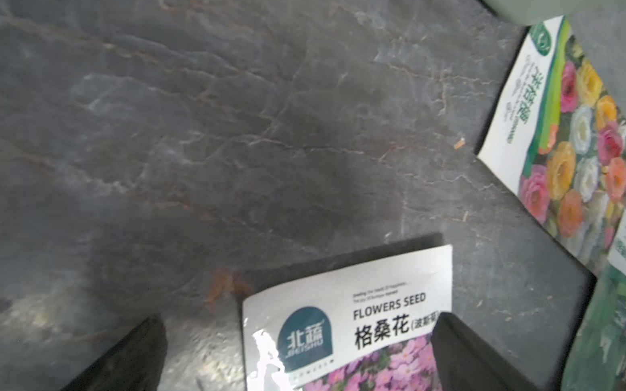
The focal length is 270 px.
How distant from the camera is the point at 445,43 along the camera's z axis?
144mm

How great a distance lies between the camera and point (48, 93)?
76 millimetres

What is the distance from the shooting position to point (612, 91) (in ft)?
0.741

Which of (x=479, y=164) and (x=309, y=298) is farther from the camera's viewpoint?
(x=479, y=164)

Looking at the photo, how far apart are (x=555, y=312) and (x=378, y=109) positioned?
0.209 meters

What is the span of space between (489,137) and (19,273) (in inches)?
8.46

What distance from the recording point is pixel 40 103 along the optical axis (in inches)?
2.95

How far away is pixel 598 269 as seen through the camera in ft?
0.776

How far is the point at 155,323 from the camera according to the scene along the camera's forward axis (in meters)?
0.091

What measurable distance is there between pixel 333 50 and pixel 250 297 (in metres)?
0.103

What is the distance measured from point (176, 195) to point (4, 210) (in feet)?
0.154

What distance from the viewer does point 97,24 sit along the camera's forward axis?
79mm

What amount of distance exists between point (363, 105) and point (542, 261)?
0.177 meters

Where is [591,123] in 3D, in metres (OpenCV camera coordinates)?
(0.209, -0.051, 0.215)

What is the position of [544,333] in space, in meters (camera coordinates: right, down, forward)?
(0.166, 0.093, 0.211)

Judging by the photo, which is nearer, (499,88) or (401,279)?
(401,279)

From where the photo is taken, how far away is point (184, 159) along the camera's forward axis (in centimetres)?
9.4

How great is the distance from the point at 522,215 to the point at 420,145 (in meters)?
0.100

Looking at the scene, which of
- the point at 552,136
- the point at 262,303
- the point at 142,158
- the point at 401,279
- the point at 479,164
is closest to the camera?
the point at 142,158

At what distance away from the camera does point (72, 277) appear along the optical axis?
8.3cm

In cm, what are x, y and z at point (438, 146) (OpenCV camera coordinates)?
(6.7, -2.5, 14.9)

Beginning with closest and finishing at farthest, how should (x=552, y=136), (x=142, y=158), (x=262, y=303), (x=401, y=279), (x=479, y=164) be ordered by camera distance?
(x=142, y=158), (x=262, y=303), (x=401, y=279), (x=479, y=164), (x=552, y=136)

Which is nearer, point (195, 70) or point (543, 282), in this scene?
point (195, 70)
